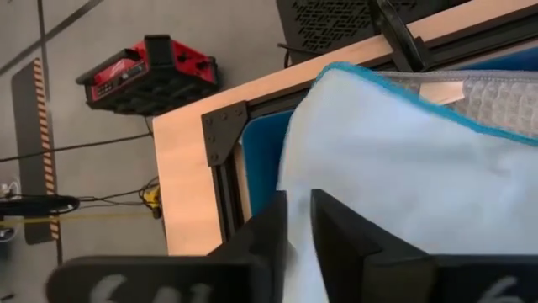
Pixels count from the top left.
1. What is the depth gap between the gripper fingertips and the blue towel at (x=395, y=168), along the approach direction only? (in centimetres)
About 5.1 centimeters
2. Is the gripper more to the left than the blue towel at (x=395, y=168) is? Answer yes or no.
Yes
